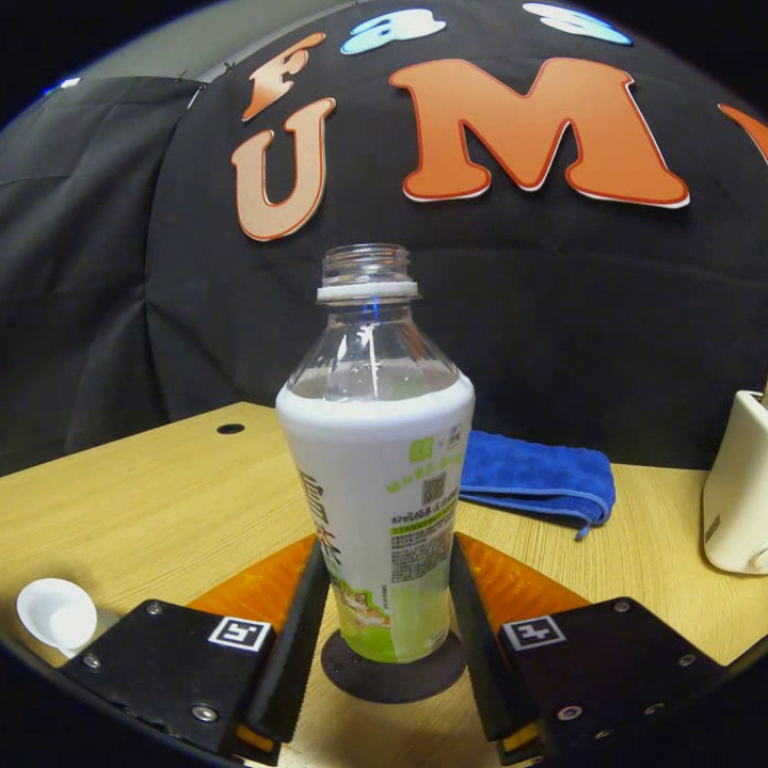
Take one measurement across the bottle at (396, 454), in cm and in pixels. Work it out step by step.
Physical size: about 4.7 cm
Opposite edges: (288, 443), (462, 461)
Apparent size = sqrt((462 - 288)^2 + (461 - 443)^2) = 175 px
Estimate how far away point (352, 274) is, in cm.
9.0
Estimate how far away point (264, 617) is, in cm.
7.6
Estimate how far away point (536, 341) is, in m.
0.362
